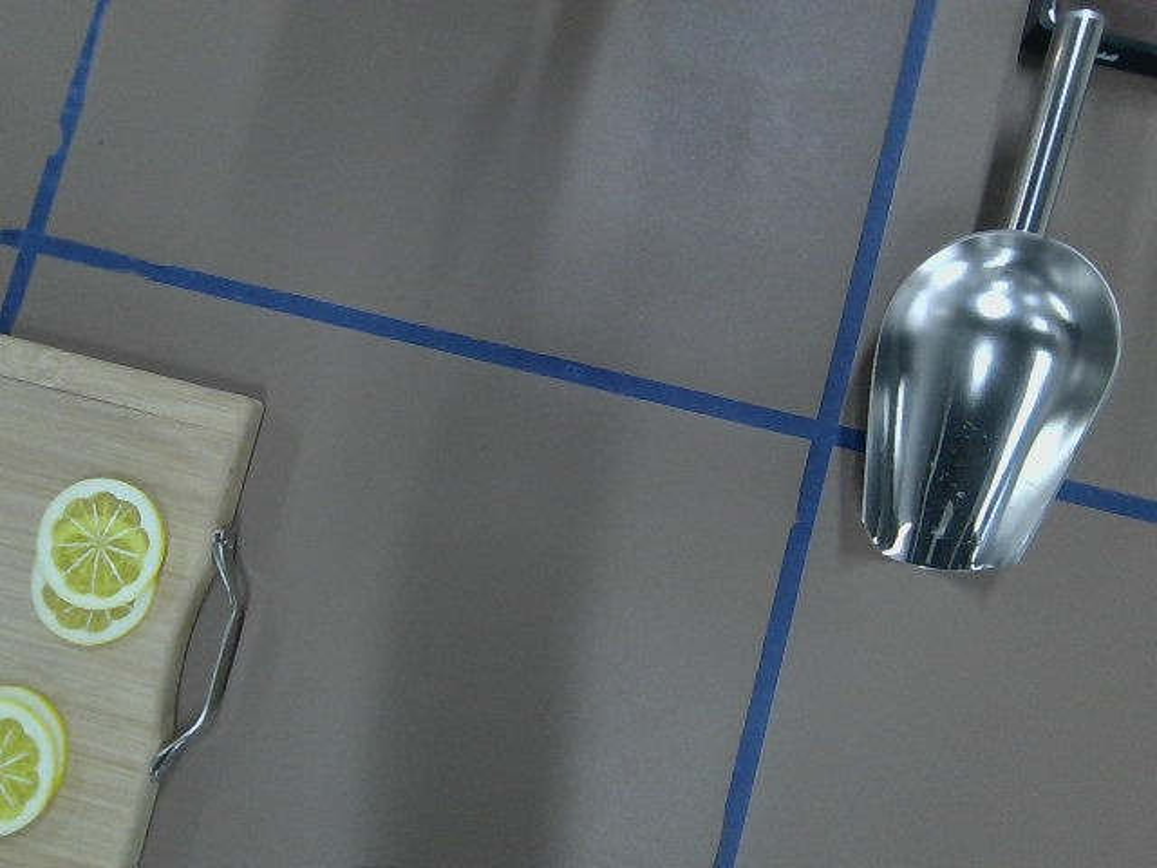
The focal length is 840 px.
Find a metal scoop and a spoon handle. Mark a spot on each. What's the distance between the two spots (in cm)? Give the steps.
Metal scoop: pixel (998, 348), depth ≈ 34.0 cm
Spoon handle: pixel (1074, 44), depth ≈ 34.5 cm
Gap across the image ≈ 13.1 cm
Depth gap = 34.5 − 34.0 = 0.5 cm
Total distance = √(gap across the image² + depth gap²) = √(13.1² + 0.5²) = 13.1 cm
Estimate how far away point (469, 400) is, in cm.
39.5
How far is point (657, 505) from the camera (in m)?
0.39
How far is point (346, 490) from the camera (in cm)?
39.5
